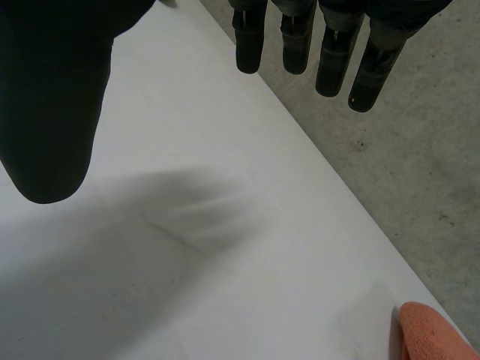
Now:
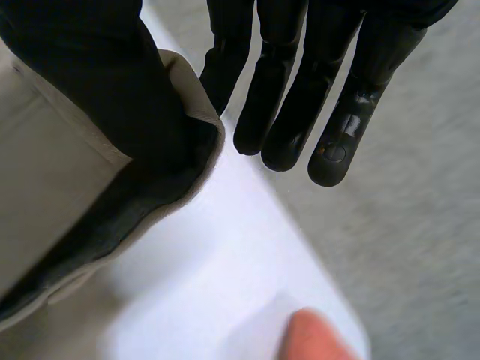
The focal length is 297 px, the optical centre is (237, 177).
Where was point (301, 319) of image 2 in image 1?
[413, 311]
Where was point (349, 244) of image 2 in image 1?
[444, 236]
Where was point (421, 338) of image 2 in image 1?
out of view
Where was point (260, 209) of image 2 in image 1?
[338, 196]
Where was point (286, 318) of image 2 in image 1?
[390, 312]
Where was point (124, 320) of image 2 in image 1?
[224, 279]
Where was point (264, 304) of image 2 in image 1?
[363, 291]
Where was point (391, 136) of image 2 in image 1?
out of view
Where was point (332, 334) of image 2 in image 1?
[456, 332]
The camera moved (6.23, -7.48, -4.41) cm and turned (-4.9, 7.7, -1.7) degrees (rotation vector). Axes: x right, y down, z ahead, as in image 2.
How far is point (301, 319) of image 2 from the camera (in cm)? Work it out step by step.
Same point in image 1: (413, 311)
Lens distortion: small
Corrected for the turn = (413, 311) rotated by (4.9, -7.7, 1.7) degrees = (355, 278)
Parallax in x = 355 - 301 = 54 px
Pixels from centre = 355 - 237 = 118 px
Depth = (focal length · move right - pixels from centre · move ahead) / parallax = (297 · 6.23 - 118 · (-4.41)) / 54 = (1850.31 - (-520.38)) / 54 = 2370.69 / 54 = 43.9 cm
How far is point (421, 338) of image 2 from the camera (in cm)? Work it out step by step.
Same point in image 1: out of view, so can't triangulate
Depth by eye ≈ 62.2 cm
